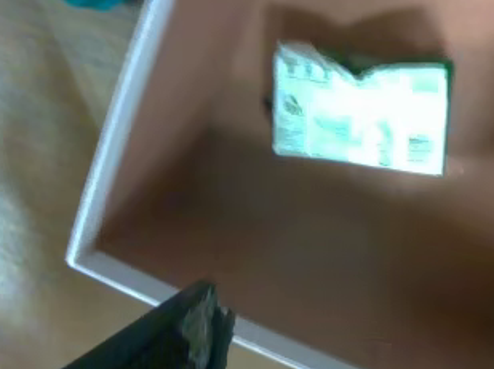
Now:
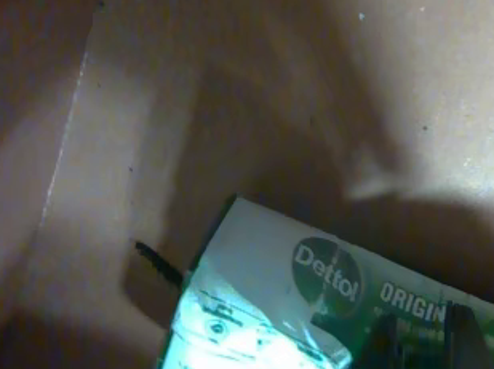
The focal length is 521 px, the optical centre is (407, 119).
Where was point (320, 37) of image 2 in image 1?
[351, 42]
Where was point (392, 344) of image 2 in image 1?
on the gripper
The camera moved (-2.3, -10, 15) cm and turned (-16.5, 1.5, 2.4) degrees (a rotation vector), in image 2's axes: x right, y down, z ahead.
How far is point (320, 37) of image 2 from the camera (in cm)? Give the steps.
Match in image 1: (351, 42)
Lens distortion: small
Without the rotation = (351, 42) rotated by (16.5, -1.5, -2.4) degrees = (325, -120)
Shift in y = -120 - 37 = -157 px
Pixels from centre = -120 - 119 = -239 px
Depth = (focal length * move down - pixels from centre * move ahead) / shift = (521 * (-10) - (-239) * 15) / (-157) = (-5210 - (-3585)) / (-157) = -1625 / (-157) = 10.4 cm
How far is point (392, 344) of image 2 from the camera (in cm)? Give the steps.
Match in image 1: it moves with the camera, so can't triangulate
Depth ≈ 6.9 cm
